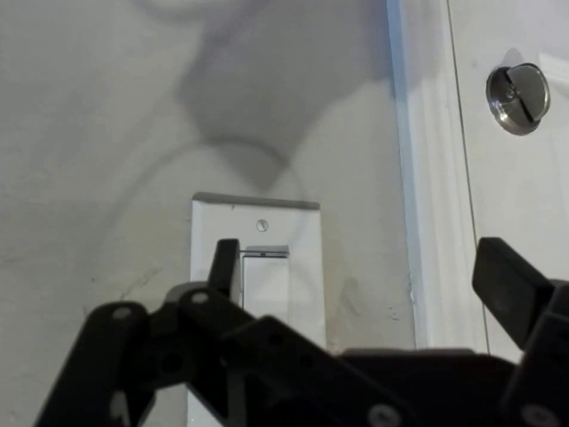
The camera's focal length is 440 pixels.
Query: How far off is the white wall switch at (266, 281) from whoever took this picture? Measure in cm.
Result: 24.2 cm
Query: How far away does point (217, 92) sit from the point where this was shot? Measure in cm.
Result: 26.3 cm
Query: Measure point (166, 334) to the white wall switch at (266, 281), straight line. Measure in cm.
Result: 13.4 cm
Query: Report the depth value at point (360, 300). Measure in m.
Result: 0.271 m
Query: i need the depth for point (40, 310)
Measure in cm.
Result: 20.3 cm
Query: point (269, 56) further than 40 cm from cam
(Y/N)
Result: N
